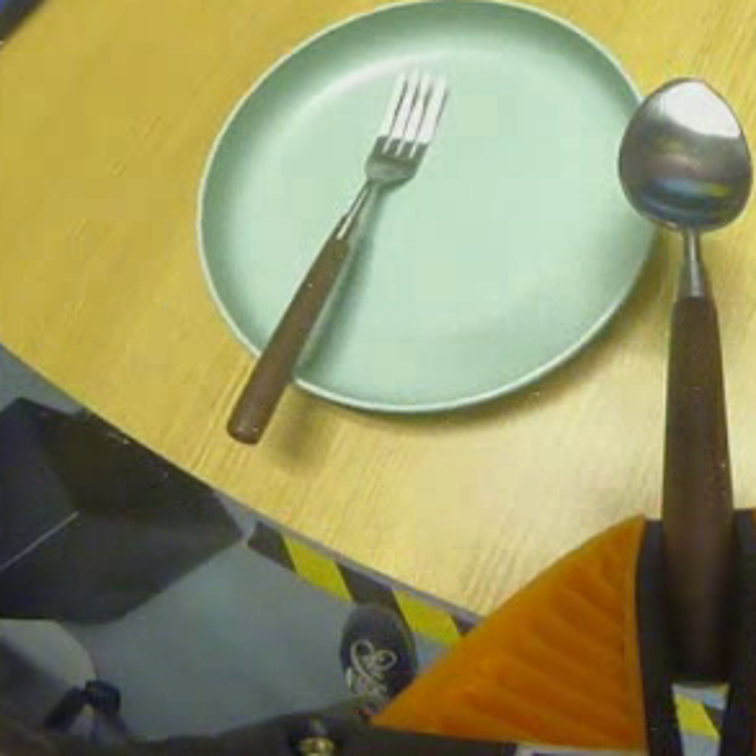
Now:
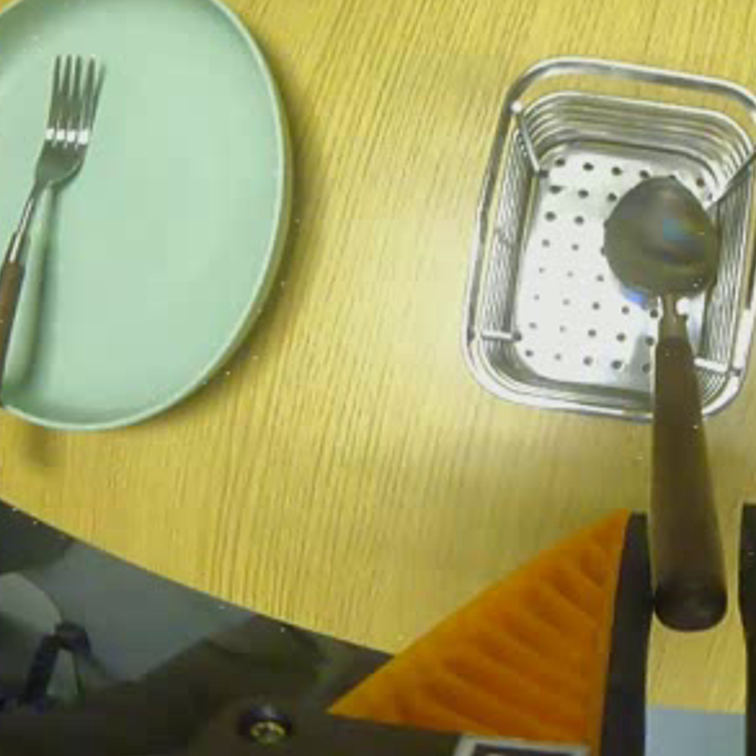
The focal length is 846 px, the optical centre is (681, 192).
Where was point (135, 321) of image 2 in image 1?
[453, 319]
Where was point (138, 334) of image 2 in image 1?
[452, 333]
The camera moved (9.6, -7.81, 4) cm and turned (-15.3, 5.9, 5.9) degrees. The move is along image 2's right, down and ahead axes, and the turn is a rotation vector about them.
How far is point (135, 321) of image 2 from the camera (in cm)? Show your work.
Same point in image 1: (453, 319)
Lens distortion: too large to triangulate
Depth by eye ≈ 29.2 cm
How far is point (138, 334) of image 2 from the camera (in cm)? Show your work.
Same point in image 1: (452, 333)
Lens distortion: too large to triangulate
Depth by eye ≈ 29.1 cm
